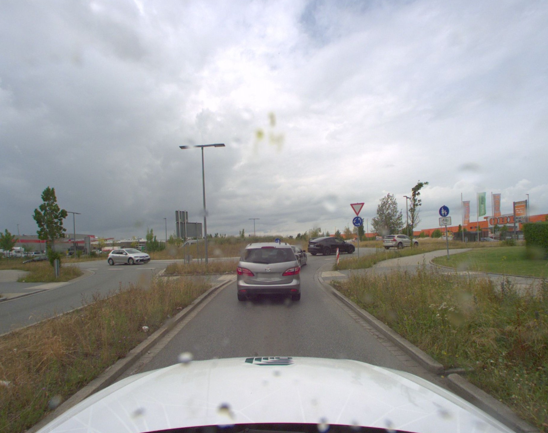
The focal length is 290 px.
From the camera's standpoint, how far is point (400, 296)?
5.23 m

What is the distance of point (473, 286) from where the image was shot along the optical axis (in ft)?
18.4

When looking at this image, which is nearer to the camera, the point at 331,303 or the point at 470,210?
the point at 331,303

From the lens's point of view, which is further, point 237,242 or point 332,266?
point 237,242

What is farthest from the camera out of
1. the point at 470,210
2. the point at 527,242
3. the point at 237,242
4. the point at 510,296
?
the point at 470,210

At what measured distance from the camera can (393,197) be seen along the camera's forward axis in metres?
63.9

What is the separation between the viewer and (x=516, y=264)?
39.2ft

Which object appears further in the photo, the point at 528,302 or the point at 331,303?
the point at 331,303

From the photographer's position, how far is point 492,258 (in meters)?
14.9

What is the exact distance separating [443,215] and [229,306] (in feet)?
45.2

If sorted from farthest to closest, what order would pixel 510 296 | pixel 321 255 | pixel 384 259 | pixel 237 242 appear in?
pixel 237 242 → pixel 321 255 → pixel 384 259 → pixel 510 296

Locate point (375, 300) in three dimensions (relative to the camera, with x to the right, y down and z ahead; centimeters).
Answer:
(228, 188, 644)

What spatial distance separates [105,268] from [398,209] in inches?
2270

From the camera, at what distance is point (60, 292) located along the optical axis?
35.5 feet

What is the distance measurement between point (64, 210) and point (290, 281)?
70.8 ft

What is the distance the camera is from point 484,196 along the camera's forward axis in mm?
55521

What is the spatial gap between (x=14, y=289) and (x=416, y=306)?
15.7 meters

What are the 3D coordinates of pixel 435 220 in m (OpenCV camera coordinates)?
(8.76, 0.30, 16.11)

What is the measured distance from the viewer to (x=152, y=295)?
19.6 ft

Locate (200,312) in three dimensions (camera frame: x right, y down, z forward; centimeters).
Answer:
(-167, 214, 627)

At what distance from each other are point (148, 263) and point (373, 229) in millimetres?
52935

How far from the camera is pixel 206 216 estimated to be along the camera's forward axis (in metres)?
16.3

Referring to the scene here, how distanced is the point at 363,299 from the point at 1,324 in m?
8.18
